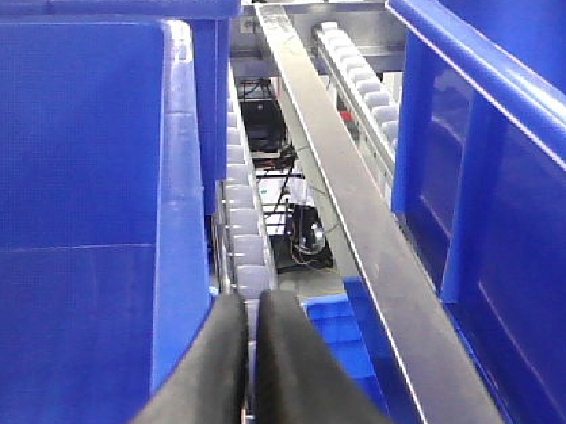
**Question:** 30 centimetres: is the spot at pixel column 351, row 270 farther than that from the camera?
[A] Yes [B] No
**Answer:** [A] Yes

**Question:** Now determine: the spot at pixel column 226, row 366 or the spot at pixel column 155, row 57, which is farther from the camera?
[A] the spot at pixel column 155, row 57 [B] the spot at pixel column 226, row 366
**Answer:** [A] the spot at pixel column 155, row 57

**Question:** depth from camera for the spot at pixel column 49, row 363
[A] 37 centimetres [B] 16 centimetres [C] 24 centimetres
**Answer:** [A] 37 centimetres

